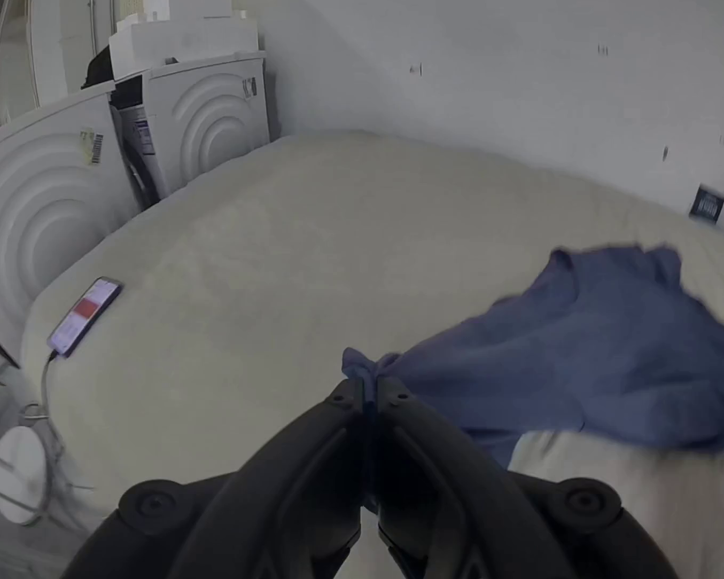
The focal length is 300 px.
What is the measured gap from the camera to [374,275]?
43.6cm

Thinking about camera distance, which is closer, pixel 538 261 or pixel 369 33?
pixel 538 261

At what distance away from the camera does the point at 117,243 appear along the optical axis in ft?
1.697

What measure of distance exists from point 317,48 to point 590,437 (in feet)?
4.528

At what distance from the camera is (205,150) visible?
865 millimetres

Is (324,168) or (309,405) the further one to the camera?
(324,168)

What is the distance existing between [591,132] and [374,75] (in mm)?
824

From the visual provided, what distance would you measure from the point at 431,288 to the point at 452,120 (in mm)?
838

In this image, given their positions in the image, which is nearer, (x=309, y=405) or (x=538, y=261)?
(x=309, y=405)

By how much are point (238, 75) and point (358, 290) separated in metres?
0.992

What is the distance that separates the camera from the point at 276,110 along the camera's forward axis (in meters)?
1.190

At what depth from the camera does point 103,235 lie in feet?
2.009

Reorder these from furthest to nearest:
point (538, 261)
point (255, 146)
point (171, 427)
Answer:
point (255, 146) → point (538, 261) → point (171, 427)

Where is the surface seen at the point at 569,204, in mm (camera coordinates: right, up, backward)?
(521, 201, -624)

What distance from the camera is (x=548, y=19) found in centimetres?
57.5

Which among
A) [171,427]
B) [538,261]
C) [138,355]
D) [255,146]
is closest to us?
[171,427]

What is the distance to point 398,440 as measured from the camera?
7.8 centimetres

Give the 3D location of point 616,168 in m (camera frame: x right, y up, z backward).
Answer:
(0.922, 0.407, -0.777)

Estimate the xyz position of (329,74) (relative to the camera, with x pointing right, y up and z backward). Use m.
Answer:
(-0.133, 0.848, -0.999)

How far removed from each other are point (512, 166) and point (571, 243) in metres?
0.436

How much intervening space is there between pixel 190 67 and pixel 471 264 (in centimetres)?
96.6

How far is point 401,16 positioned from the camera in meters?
0.757

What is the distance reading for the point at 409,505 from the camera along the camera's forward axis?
0.247 ft
